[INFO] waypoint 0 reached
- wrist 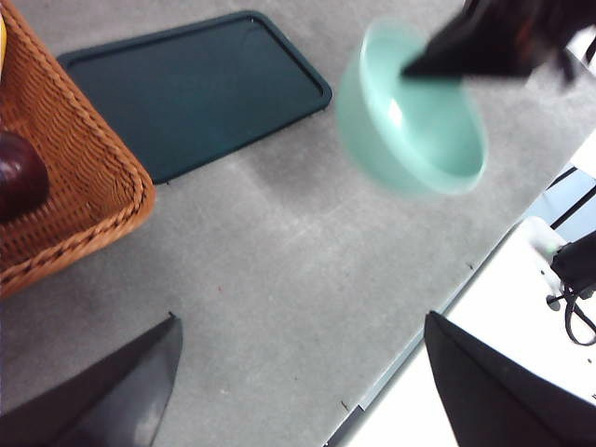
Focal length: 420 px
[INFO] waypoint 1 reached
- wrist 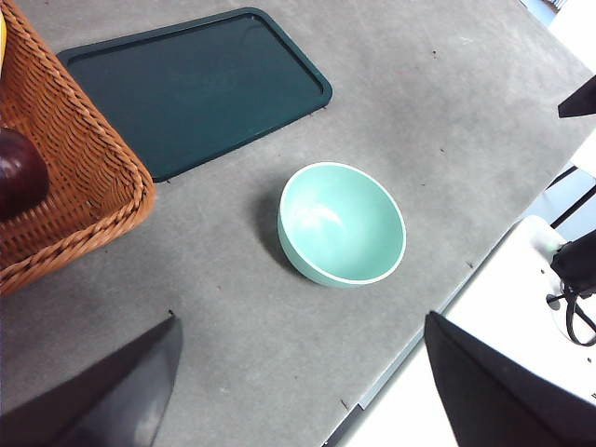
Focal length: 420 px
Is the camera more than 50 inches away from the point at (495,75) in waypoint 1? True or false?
False.

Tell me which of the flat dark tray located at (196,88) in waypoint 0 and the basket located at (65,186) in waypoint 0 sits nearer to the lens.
The basket.

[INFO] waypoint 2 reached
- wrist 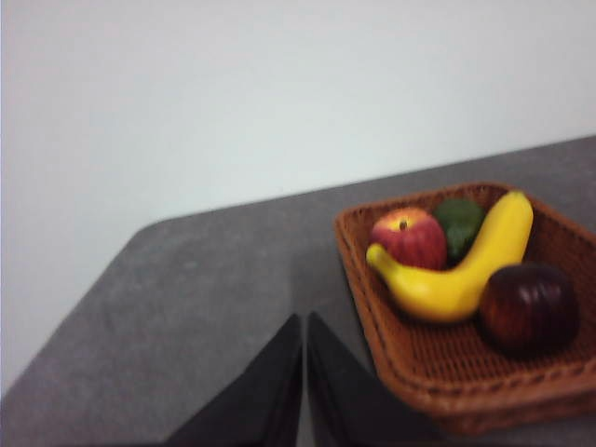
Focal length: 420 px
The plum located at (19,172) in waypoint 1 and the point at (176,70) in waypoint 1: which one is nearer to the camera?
The plum located at (19,172) in waypoint 1.

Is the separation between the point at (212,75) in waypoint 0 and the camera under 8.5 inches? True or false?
False.

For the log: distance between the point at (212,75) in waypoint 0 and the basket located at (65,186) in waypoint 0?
8.0 inches.

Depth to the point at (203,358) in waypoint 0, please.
12.9 inches.

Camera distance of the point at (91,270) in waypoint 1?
12.9 inches.

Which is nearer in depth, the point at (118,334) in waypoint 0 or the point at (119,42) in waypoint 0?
The point at (118,334) in waypoint 0.

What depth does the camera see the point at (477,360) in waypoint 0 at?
3.6 inches.

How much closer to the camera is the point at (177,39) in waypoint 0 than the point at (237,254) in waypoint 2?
3.6 inches.

